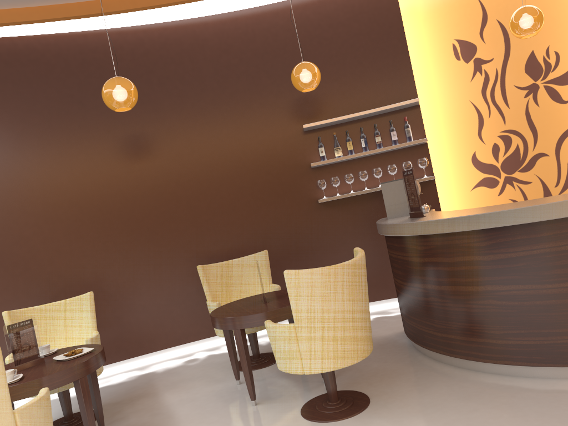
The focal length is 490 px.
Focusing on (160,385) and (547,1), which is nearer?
(160,385)

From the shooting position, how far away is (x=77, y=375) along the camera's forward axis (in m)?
3.13

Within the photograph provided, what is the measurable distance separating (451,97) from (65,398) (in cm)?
535

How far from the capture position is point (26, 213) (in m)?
5.24

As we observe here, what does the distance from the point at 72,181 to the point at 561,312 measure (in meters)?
4.78

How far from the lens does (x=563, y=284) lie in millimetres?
2961

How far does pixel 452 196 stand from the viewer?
6.28 m

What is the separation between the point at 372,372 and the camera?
3.82 meters

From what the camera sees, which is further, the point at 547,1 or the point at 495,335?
the point at 547,1

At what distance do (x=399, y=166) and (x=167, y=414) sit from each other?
11.8 ft

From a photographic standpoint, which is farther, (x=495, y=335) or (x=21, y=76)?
(x=21, y=76)

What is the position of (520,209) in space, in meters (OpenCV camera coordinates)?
(1.43, -0.02, 2.99)

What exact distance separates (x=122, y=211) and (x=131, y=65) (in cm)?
167

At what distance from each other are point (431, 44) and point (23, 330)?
5.49 metres

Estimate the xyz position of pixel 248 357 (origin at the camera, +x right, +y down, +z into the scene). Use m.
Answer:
(-0.26, 1.07, 3.64)

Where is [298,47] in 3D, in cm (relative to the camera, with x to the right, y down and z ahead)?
(17, -195, 582)

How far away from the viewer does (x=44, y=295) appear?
17.2ft

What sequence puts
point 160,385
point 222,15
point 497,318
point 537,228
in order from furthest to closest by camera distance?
point 222,15
point 160,385
point 497,318
point 537,228

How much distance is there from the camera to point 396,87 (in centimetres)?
566

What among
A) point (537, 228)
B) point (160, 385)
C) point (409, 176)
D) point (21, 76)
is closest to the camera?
point (537, 228)

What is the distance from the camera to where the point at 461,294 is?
3.39 metres

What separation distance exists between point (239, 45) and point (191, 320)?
3271 millimetres

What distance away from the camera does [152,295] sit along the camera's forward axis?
5.58m
